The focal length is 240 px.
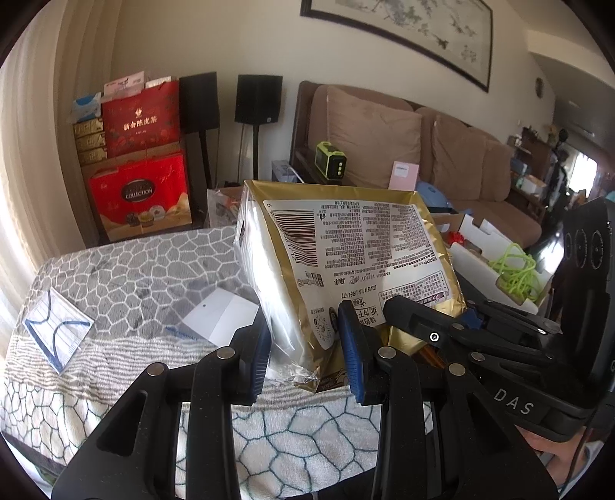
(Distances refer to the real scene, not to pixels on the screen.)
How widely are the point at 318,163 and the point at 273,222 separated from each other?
2.335 ft

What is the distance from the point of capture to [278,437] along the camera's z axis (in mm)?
155

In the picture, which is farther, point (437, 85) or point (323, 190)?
point (437, 85)

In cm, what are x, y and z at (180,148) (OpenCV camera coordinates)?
(-41.8, -33.2, 66.7)

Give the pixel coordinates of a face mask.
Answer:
(56, 330)

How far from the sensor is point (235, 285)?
302 millimetres

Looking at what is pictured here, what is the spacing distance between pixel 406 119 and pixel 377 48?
492mm

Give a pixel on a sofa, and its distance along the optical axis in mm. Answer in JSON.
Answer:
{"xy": [422, 154], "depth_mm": 1143}

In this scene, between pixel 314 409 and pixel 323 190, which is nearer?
pixel 323 190

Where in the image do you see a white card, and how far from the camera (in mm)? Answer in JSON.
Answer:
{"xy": [219, 315], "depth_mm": 257}

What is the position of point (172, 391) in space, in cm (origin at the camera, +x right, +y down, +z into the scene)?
(-4.6, 5.0, 6.2)

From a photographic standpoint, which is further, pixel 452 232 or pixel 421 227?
pixel 452 232

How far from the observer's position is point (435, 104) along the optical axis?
1251 millimetres

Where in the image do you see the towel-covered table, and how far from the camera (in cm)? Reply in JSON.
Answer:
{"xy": [134, 277], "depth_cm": 28.6}

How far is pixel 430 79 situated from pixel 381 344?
1.759 m

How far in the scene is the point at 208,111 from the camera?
704mm

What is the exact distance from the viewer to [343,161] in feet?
2.205

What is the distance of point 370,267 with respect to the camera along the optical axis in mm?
140

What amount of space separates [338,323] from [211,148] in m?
1.066

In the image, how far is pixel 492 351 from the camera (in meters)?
0.072

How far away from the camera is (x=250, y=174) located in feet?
3.708
